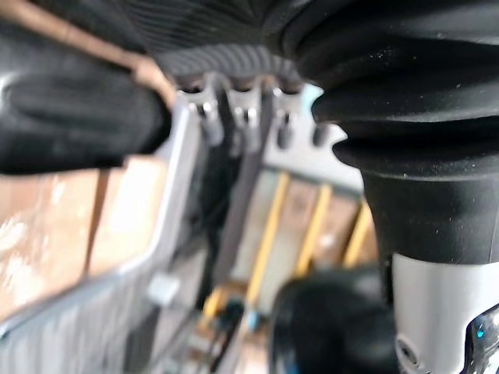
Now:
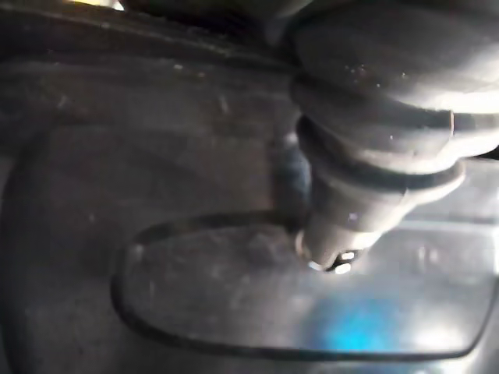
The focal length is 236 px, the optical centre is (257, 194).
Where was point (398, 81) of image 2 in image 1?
moved
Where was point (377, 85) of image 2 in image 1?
on the gripper
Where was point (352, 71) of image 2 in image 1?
on the gripper
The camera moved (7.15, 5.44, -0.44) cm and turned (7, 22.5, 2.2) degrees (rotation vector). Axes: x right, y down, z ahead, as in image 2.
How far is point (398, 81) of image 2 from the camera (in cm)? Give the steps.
Same point in image 1: it moved, so can't triangulate
Estimated depth: about 4.7 cm
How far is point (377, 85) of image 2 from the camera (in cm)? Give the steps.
Same point in image 1: it moves with the camera, so can't triangulate
Estimated depth: about 5.0 cm
